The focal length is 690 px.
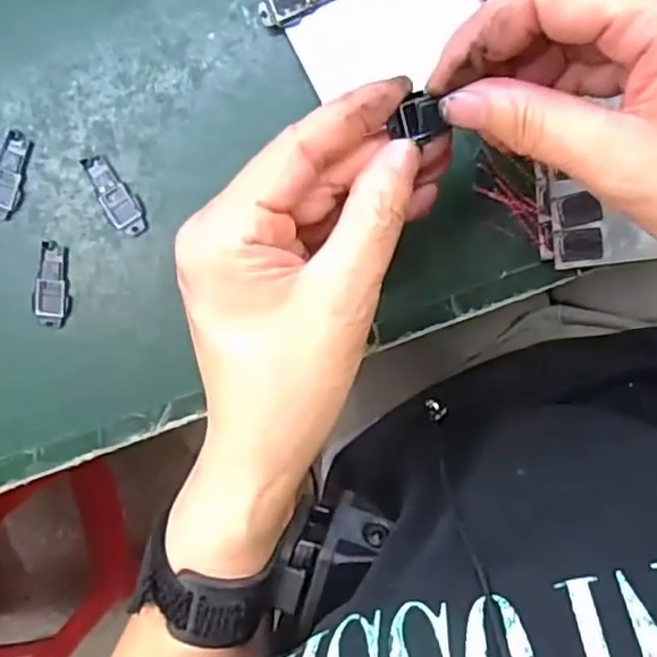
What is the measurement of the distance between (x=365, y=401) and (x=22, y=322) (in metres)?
0.222

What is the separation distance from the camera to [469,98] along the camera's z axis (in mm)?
215

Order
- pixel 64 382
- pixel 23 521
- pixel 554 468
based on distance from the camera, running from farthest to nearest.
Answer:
pixel 23 521 → pixel 64 382 → pixel 554 468

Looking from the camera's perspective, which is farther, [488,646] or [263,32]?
[263,32]

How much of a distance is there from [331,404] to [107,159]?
166 mm

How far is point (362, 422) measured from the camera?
46.2cm

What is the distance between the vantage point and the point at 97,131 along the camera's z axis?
309 mm

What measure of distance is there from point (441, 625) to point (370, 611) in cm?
2.3

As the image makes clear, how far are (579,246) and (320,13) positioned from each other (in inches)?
5.81

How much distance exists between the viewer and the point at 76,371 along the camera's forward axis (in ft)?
1.083

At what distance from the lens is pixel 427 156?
237 mm

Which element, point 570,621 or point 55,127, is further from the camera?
point 55,127

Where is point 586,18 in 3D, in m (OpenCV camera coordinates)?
(0.071, -0.085, 0.182)

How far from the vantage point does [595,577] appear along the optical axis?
0.199 meters

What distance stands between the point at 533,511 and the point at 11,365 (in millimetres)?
245

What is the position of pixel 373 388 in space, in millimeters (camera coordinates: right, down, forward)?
(31, 40, 461)

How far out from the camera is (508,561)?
21.4cm

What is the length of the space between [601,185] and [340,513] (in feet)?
0.520

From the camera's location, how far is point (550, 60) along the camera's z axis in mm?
224

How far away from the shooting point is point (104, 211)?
1.033ft

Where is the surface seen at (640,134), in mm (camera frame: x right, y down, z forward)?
(88, -55, 188)

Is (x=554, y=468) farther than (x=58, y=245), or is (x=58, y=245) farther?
(x=58, y=245)

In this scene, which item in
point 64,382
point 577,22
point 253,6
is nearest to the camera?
point 577,22
